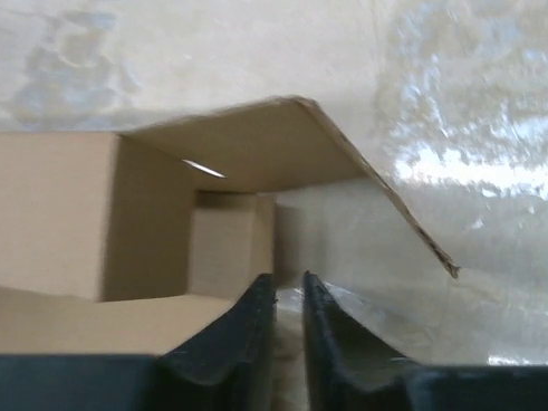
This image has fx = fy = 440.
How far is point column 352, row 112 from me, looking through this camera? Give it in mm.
192
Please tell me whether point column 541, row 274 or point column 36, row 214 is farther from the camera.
point column 541, row 274
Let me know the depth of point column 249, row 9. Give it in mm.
215
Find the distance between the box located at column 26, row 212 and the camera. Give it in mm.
133
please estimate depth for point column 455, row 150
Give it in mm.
174
